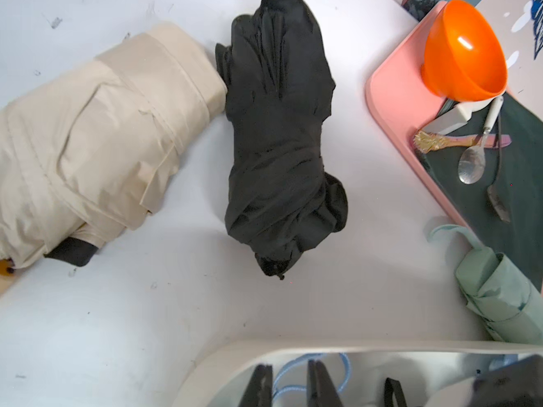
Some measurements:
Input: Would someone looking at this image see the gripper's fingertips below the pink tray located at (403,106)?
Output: yes
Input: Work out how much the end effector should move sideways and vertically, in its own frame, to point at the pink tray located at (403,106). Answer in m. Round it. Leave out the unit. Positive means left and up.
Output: [-0.13, 0.05]
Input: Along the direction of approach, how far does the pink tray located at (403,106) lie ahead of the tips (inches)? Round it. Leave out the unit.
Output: 11
